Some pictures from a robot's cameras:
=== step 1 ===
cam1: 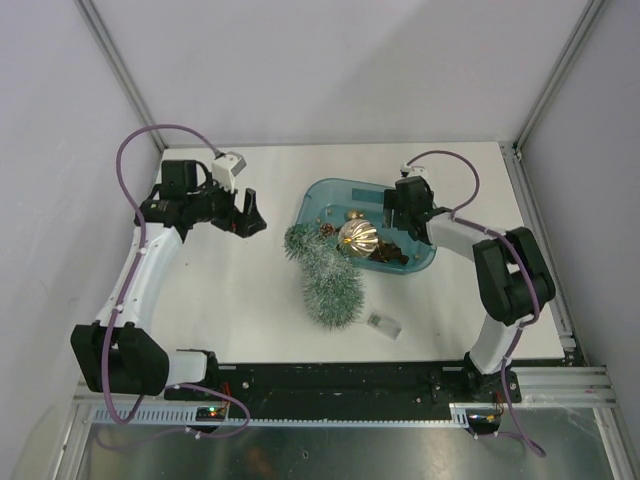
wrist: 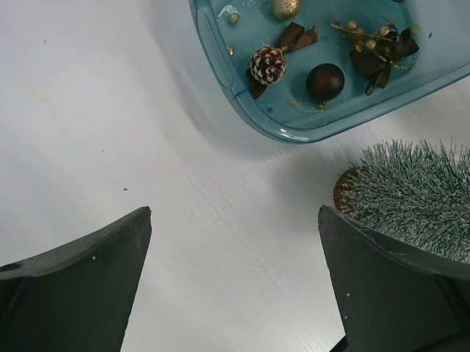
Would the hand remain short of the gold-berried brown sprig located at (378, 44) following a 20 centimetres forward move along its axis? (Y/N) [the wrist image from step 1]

Y

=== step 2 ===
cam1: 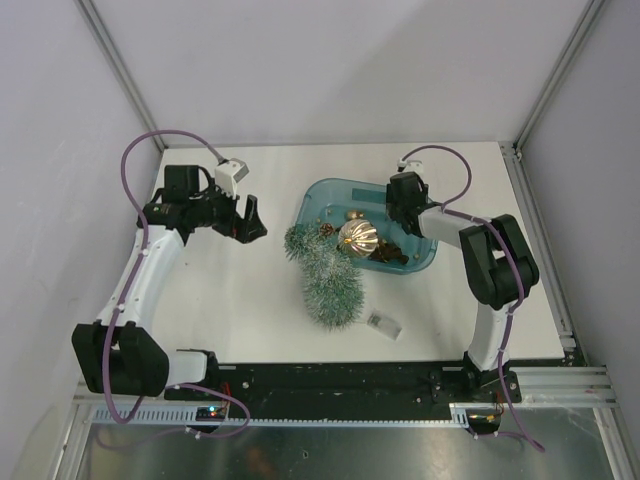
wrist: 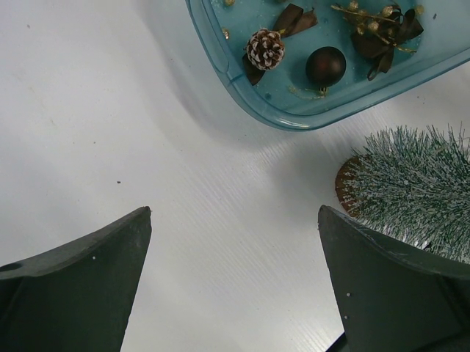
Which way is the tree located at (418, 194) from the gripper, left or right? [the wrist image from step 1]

right

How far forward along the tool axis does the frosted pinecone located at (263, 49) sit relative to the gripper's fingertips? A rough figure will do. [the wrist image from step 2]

24 centimetres

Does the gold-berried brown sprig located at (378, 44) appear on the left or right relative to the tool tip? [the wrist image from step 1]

right

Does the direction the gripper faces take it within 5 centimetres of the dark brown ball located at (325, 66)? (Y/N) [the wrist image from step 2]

N

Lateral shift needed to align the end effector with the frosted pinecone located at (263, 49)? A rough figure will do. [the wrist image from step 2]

right by 3 centimetres

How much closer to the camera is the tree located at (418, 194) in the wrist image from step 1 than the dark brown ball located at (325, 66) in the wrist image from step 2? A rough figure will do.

7 centimetres

